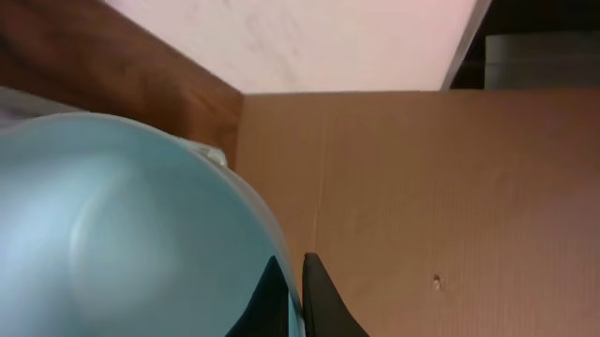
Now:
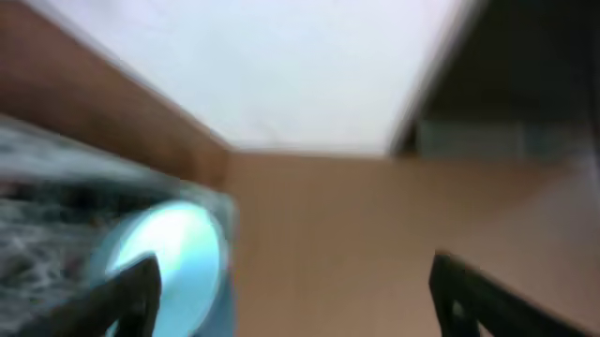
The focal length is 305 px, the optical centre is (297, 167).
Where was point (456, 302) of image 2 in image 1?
on the gripper
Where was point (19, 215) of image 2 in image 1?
out of view
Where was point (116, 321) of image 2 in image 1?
on the gripper
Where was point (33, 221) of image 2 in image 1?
out of view
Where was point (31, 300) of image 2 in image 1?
out of view
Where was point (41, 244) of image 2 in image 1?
out of view
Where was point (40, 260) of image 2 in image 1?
out of view
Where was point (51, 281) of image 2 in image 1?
out of view
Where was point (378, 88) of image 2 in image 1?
out of view
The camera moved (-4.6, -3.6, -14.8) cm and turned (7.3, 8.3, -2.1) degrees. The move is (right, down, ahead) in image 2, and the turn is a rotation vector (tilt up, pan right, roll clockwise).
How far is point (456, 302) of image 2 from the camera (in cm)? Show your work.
Same point in image 1: it moves with the camera, so can't triangulate
Depth ~ 8.2 cm
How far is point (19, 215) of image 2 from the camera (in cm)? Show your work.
Same point in image 1: out of view, so can't triangulate
Depth ~ 24.6 cm
